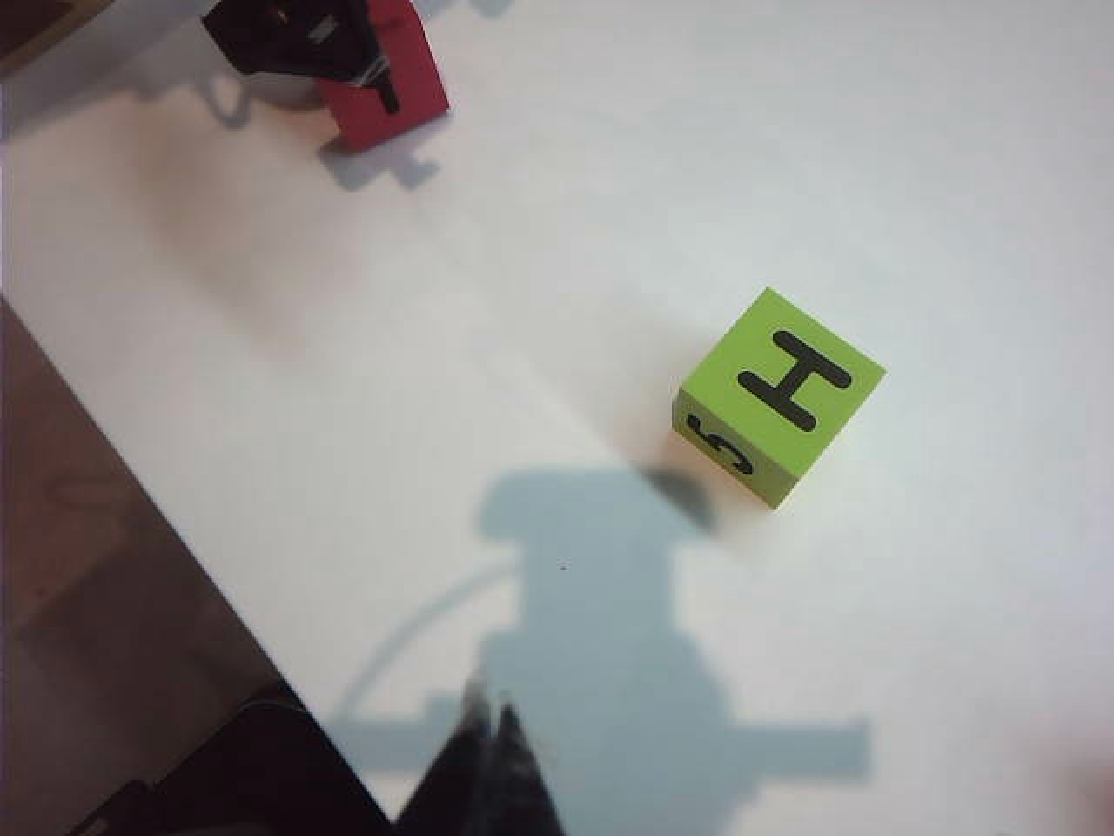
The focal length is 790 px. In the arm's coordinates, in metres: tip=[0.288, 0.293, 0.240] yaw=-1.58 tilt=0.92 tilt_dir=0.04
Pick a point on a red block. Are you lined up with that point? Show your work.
Red block: pixel (366, 126)
Spot straight below the gripper: (579, 721)
Gap right in the image: about -0.100 m
Gap up in the image: about 0.251 m
Image right, in the arm's axes = (cos(yaw), sin(yaw)) = (cos(-1.58), sin(-1.58)) = (-0.009, -1.000)
Image up, in the arm's axes = (-sin(yaw), cos(yaw)) = (1.000, -0.009)
Move = gap right * image right + gap up * image up = -0.100 * (-0.009, -1.000) + 0.251 * (1.000, -0.009) = (0.252, 0.098) m
Target = tip + move = (0.288, 0.293) + (0.252, 0.098) = (0.540, 0.391) m
Length of the move = sqrt(0.252^2 + 0.098^2) = 0.270 m
Lined up (within 0.02 m)? 0.270 >= 0.02, so no
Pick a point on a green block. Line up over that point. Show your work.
Green block: pixel (778, 384)
Spot straight below the gripper: (579, 721)
Gap right in the image: about 0.070 m
Gap up in the image: about 0.111 m
Image right, in the arm's axes = (cos(yaw), sin(yaw)) = (cos(-1.58), sin(-1.58)) = (-0.009, -1.000)
Image up, in the arm's axes = (-sin(yaw), cos(yaw)) = (1.000, -0.009)
Move = gap right * image right + gap up * image up = 0.070 * (-0.009, -1.000) + 0.111 * (1.000, -0.009) = (0.110, -0.071) m
Target = tip + move = (0.288, 0.293) + (0.110, -0.071) = (0.398, 0.222) m
Length of the move = sqrt(0.110^2 + (-0.071)^2) = 0.131 m
Lined up already (within 0.02 m)? 0.131 >= 0.02, so no
